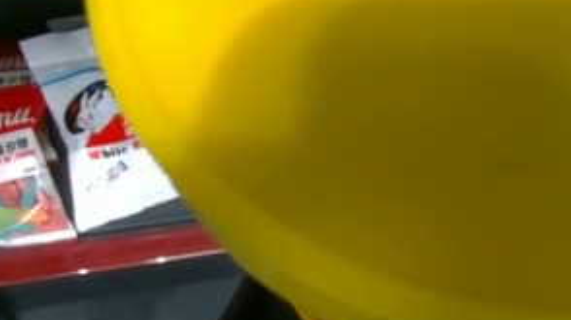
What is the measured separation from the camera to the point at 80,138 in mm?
739

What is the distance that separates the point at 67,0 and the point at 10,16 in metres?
0.070

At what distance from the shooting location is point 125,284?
1.109 m

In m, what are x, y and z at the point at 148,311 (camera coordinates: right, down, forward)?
(-0.216, 0.249, 1.087)

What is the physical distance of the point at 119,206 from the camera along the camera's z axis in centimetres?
72.9

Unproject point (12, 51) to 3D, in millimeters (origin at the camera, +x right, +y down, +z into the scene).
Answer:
(-301, -121, 812)

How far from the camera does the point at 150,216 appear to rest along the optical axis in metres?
0.733

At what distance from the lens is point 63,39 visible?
2.524ft

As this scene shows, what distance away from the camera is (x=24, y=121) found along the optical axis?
2.422 feet

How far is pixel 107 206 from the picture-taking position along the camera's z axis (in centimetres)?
72.9

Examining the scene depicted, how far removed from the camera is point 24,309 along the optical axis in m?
1.096

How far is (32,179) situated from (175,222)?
0.487ft

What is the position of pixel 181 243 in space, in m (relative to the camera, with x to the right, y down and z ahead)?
(-0.111, 0.094, 0.739)

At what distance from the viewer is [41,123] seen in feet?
2.441
